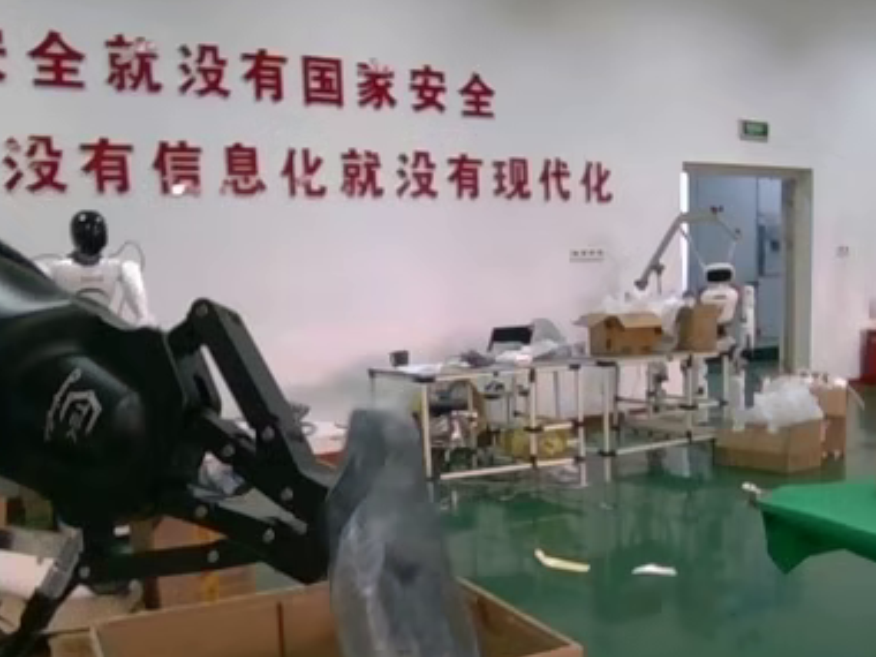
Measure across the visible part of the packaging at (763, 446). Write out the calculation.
Actual span: about 55.1 cm
Opposite edges: (715, 446), (821, 446)
Span in pixels = 821 - 715 = 106 px
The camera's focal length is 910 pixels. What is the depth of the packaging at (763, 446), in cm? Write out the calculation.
Depth = focal length * actual span / span in pixels = 910 * 55.1 / 106 = 473.0 cm
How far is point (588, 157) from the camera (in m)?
6.307
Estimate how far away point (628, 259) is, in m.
6.538
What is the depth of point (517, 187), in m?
6.074
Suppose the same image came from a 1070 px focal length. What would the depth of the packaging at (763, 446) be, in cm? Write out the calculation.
Depth = focal length * actual span / span in pixels = 1070 * 55.1 / 106 = 556.2 cm
